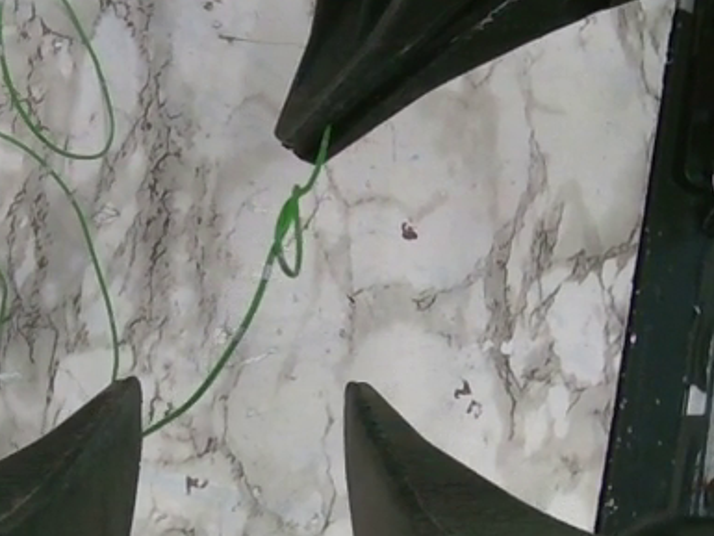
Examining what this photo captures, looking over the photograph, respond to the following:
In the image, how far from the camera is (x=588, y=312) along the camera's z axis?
1.299 ft

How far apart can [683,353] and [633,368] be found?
38 millimetres

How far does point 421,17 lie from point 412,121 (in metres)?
0.204

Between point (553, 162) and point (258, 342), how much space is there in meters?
0.193

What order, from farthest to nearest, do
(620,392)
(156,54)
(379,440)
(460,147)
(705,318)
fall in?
(705,318) → (620,392) → (460,147) → (156,54) → (379,440)

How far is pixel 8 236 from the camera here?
269 mm

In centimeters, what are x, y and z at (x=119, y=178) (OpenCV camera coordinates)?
(-9.8, -3.7, 29.3)

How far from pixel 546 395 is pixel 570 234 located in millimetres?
87

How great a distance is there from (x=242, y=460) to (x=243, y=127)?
0.145 metres

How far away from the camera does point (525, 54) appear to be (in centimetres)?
40.4

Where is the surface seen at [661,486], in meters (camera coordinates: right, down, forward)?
(0.161, 0.117, 0.400)

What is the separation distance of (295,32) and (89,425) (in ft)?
0.880

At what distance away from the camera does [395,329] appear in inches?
13.44

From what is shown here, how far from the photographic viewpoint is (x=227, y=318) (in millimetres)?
305

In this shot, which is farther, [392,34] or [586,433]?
[586,433]

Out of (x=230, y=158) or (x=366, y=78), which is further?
(x=230, y=158)

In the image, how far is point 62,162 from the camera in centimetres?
28.4

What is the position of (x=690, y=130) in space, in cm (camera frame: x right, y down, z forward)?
(19.0, -7.8, 44.2)

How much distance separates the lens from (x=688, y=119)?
0.446 m

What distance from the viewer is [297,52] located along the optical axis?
341 millimetres

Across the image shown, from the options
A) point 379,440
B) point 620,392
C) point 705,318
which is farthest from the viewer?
point 705,318

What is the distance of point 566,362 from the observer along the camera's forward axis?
1.259ft

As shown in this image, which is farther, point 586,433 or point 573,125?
point 573,125
